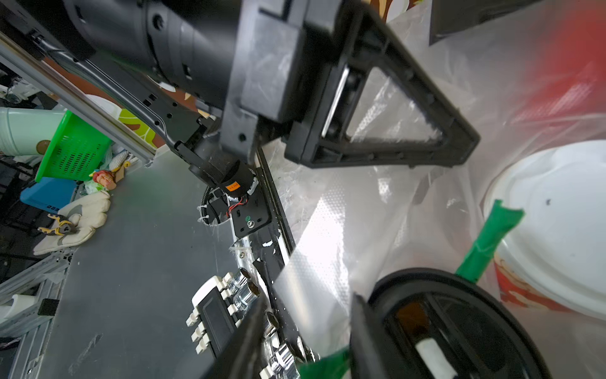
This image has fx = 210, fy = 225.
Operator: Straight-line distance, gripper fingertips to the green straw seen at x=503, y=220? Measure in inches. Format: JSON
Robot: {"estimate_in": 3.5}
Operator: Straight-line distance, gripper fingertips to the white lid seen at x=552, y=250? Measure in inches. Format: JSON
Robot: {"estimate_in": 5.0}
